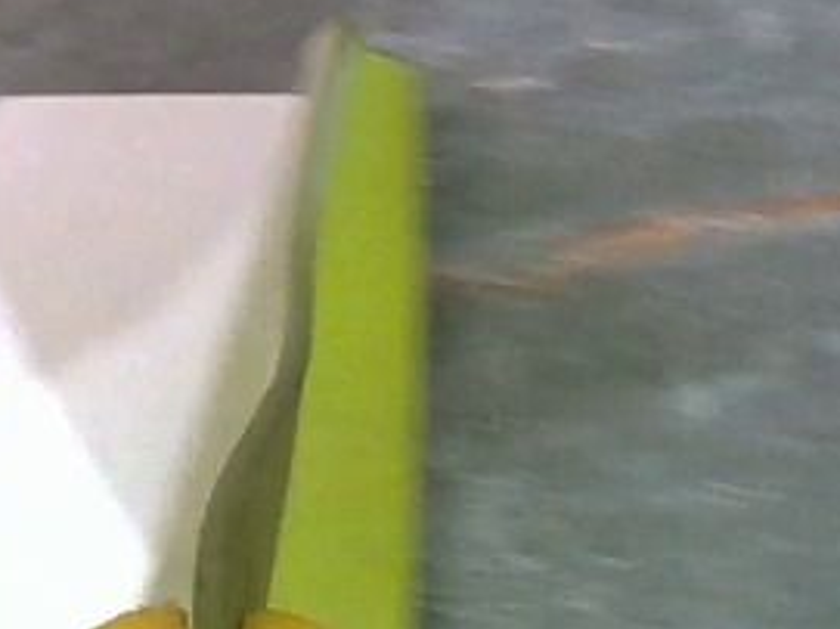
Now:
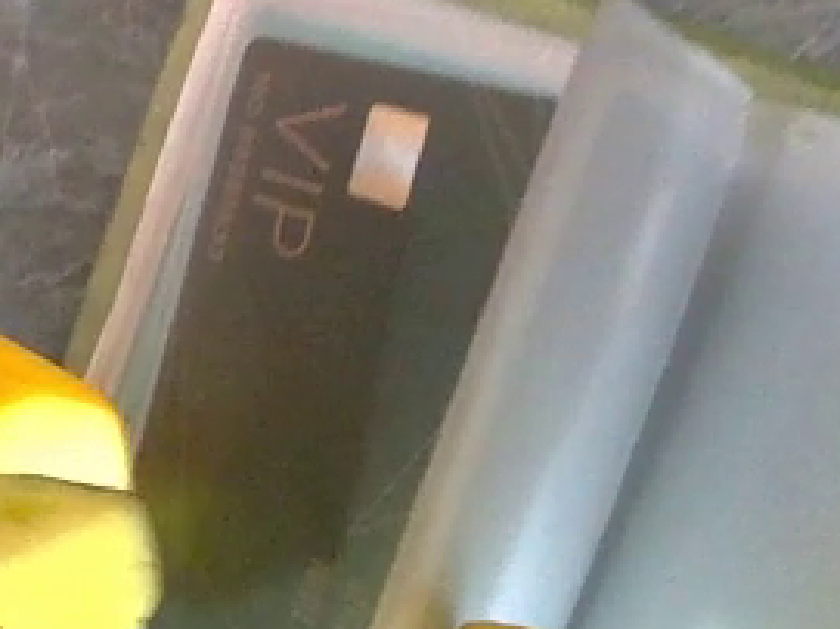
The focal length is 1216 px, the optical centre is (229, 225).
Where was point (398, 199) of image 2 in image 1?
moved
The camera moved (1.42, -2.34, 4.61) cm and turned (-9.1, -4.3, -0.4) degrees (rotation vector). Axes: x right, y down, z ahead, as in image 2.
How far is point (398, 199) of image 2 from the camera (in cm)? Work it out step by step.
Match in image 1: it moved, so can't triangulate
Depth by eye ≈ 14.4 cm
